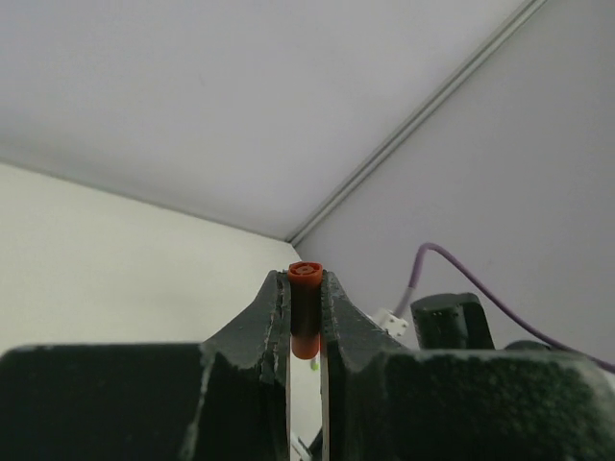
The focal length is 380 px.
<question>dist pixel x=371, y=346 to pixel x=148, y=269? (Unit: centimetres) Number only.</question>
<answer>50.8</answer>
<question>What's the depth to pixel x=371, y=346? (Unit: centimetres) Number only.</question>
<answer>7.7</answer>
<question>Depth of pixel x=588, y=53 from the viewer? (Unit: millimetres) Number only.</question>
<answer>734</answer>
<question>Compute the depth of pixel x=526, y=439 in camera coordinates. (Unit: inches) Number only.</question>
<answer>1.1</answer>
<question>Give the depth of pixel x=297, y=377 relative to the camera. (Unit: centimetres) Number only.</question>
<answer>59.6</answer>
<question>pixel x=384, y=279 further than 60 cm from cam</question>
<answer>yes</answer>
